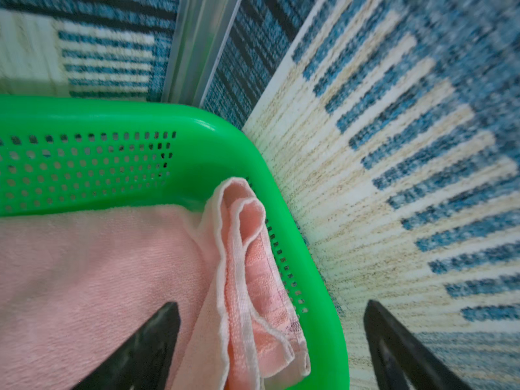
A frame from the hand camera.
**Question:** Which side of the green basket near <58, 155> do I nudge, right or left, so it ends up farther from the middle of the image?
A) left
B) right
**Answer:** B) right

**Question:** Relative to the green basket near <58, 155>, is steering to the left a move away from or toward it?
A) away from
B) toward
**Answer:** B) toward

